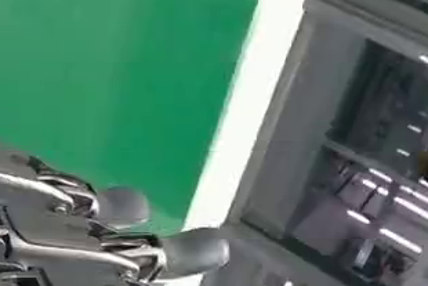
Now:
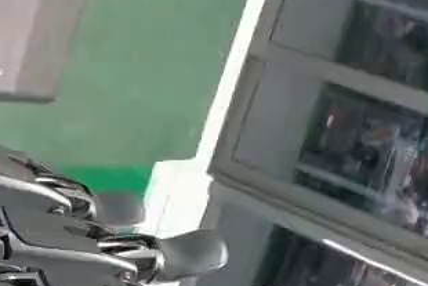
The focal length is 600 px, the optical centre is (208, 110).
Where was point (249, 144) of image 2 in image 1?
out of view
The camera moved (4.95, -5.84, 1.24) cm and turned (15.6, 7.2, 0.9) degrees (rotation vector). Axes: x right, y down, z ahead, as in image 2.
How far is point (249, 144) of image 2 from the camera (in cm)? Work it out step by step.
Match in image 1: out of view, so can't triangulate
Depth ≈ 224.5 cm
